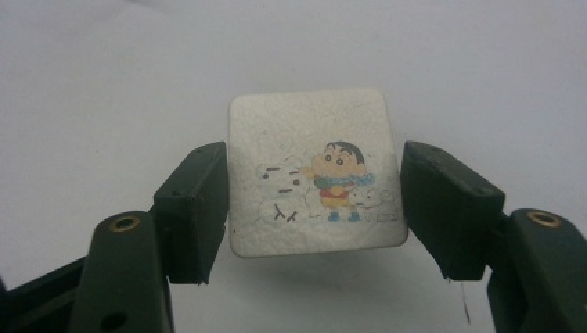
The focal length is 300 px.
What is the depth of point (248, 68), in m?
0.179
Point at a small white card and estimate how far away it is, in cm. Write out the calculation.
Position in the image: (314, 171)
Endpoints: (230, 177), (396, 166)
Span in pixels = √((396 - 230)² + (177 - 166)²) = 166 px
True span ≈ 5.0 cm
Depth = focal length · true span / span in pixels = 300 · 5.0 / 166 = 9.0 cm
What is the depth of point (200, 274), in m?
0.069
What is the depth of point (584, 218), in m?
0.139
